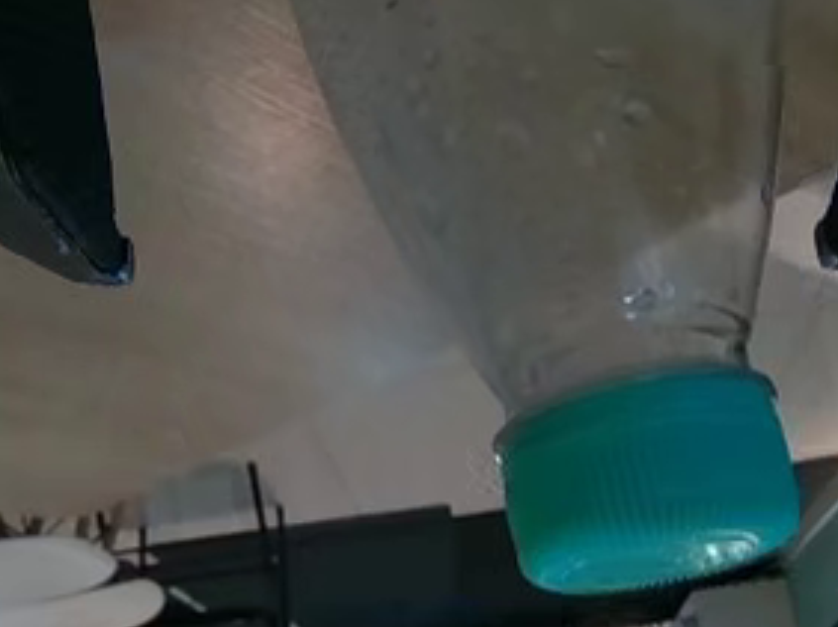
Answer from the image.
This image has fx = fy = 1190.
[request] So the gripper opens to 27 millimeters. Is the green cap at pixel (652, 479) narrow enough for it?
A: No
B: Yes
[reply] B
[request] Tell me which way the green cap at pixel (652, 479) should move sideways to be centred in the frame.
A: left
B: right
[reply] A
